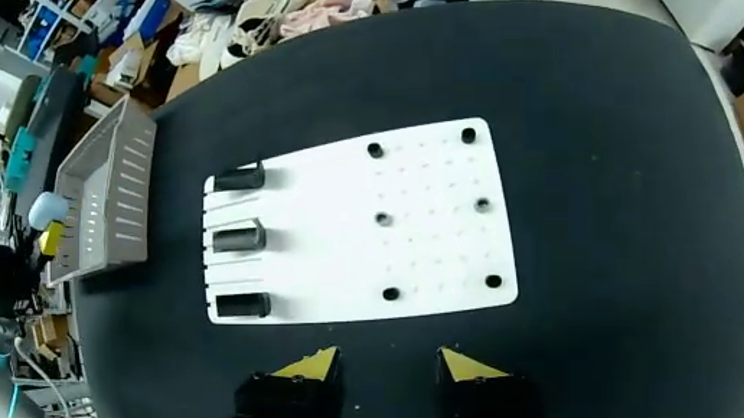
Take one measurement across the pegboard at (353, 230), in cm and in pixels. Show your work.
Actual size ≈ 15.9 cm
Opposite edges: (342, 141), (365, 319)
Size in pixels = √((365 − 342)² + (319 − 141)²) = 179 px
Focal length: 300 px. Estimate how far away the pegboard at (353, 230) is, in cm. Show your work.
Depth = focal length × actual size / size in pixels = 300 × 15.9 / 179 = 26.6 cm
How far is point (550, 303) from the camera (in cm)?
22.4
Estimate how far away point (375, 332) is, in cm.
24.9
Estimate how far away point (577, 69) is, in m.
0.240
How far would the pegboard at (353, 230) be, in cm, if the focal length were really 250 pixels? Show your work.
Depth = focal length × actual size / size in pixels = 250 × 15.9 / 179 = 22.2 cm
